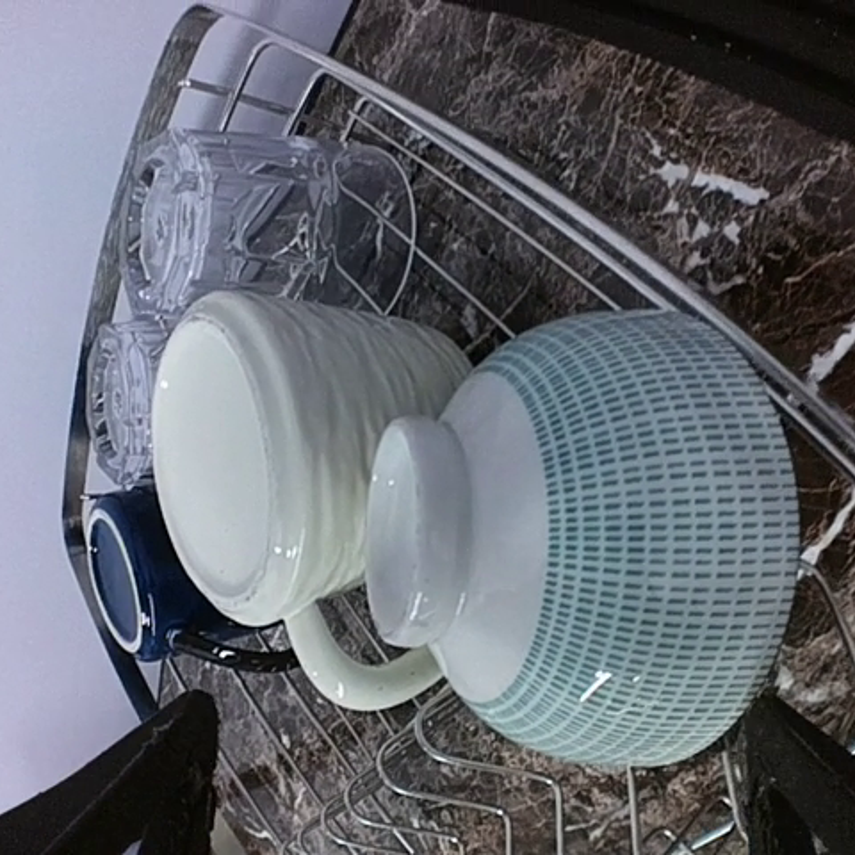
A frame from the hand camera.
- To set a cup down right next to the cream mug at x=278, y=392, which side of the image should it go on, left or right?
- Left
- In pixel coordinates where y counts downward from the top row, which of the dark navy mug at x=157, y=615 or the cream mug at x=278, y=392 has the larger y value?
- The dark navy mug
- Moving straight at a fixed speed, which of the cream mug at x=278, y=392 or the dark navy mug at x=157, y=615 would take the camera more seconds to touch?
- The dark navy mug
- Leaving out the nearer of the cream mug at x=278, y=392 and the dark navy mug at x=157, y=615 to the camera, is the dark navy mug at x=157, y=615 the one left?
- Yes
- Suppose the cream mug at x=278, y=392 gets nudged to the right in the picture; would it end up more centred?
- Yes
